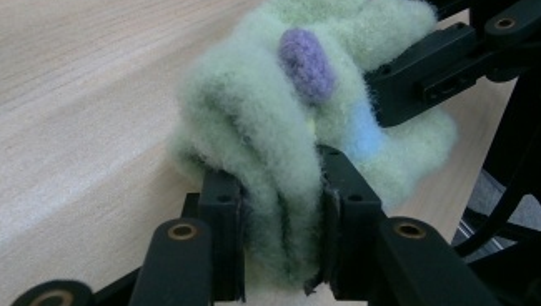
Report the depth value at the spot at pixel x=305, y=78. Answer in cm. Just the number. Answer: 8
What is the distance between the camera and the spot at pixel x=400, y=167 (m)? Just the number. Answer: 0.11
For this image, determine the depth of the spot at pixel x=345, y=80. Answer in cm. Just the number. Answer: 9
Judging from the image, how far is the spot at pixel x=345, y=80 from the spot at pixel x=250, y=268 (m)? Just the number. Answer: 0.06
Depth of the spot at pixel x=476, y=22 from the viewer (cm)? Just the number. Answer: 16
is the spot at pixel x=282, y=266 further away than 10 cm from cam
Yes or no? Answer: no
